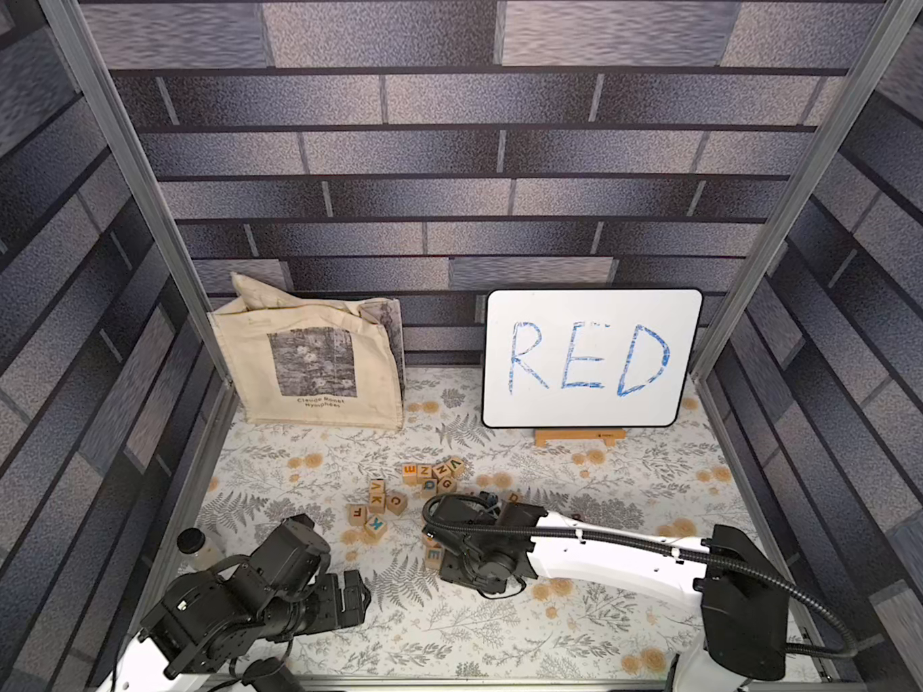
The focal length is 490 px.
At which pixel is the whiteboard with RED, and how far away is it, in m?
(598, 356), 0.984 m
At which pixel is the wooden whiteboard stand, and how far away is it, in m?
(541, 436), 1.068 m
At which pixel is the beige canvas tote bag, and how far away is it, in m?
(288, 357), 1.008 m
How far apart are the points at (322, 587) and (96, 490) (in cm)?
46.0
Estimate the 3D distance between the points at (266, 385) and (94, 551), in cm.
42.0
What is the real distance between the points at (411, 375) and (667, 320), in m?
0.590
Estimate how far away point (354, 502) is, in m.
0.999
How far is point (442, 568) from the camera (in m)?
0.726
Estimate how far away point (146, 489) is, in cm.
93.1
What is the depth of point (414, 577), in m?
0.901
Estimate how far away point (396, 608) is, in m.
0.868
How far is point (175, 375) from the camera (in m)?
1.037
